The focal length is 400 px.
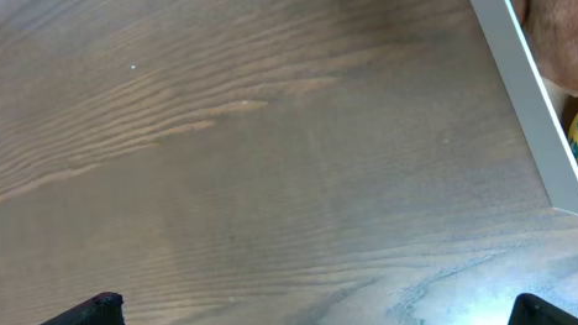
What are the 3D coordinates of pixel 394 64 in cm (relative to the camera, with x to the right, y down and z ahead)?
(9.3, -8.5, 34.9)

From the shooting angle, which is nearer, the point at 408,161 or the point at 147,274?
the point at 408,161

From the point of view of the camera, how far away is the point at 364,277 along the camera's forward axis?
0.350 metres

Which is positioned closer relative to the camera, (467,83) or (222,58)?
(467,83)

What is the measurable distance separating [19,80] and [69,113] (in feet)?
0.324

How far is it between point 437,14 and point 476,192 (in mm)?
154

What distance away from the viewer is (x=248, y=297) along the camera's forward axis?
1.285ft

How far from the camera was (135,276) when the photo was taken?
0.444 metres

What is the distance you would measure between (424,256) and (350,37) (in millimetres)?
204

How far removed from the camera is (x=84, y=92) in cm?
48.2

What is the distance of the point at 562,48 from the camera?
0.236m

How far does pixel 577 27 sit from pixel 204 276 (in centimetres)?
37.0

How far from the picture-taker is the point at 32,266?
0.504 m

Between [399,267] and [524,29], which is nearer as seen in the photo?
[524,29]

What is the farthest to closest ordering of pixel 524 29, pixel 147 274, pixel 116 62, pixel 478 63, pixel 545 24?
pixel 116 62 → pixel 147 274 → pixel 478 63 → pixel 524 29 → pixel 545 24

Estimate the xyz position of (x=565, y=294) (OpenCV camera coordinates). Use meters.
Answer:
(0.212, 0.101, 0.291)

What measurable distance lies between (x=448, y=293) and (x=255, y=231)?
18.4 centimetres

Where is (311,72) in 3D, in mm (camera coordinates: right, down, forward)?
(22, -84, 378)

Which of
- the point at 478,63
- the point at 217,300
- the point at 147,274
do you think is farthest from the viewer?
the point at 147,274

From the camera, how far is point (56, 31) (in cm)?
50.4

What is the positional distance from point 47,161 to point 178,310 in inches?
9.84

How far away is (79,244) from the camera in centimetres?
47.6

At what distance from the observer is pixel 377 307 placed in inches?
13.57
